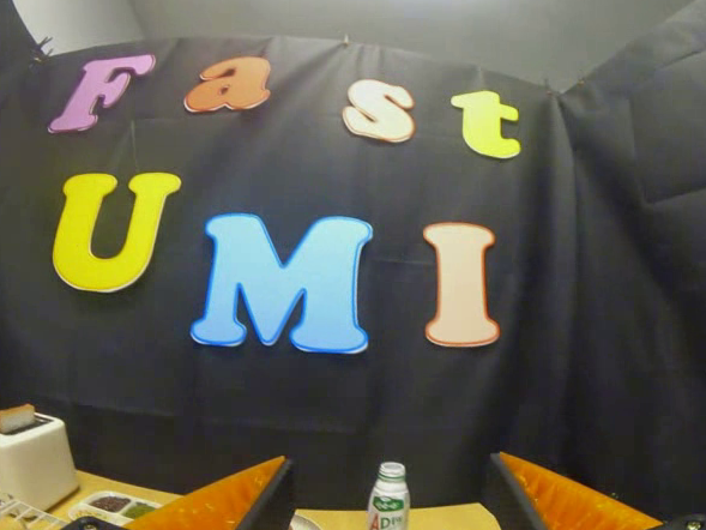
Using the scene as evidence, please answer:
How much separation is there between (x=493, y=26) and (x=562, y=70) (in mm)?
310

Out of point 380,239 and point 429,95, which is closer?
point 380,239

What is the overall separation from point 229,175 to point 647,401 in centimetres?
104.1

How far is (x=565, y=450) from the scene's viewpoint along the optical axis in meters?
0.727

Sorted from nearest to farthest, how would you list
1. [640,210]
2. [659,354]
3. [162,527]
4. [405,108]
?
[162,527], [659,354], [640,210], [405,108]

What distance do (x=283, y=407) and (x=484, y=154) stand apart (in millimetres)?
838

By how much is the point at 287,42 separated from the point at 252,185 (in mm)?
606

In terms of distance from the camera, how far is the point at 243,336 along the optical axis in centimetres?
74.3

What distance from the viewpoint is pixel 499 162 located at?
3.099ft

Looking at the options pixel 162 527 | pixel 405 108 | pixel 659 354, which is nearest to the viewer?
pixel 162 527

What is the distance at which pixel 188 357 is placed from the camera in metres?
0.716

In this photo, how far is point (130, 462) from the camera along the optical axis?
24.57 inches

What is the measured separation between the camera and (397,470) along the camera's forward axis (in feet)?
1.520

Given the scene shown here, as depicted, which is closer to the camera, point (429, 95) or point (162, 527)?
point (162, 527)

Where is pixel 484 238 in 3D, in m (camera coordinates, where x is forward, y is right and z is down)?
(0.865, 0.300, -0.076)

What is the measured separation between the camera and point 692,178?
21.77 inches

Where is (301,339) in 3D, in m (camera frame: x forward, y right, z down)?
(0.751, -0.103, 0.165)

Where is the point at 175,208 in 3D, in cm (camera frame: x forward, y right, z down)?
(81.5, -39.9, -15.4)

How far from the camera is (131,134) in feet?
2.862

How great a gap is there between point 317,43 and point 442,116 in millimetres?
482

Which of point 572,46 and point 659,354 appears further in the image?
point 572,46

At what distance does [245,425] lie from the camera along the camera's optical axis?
2.249 ft

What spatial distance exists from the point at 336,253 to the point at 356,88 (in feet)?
1.814
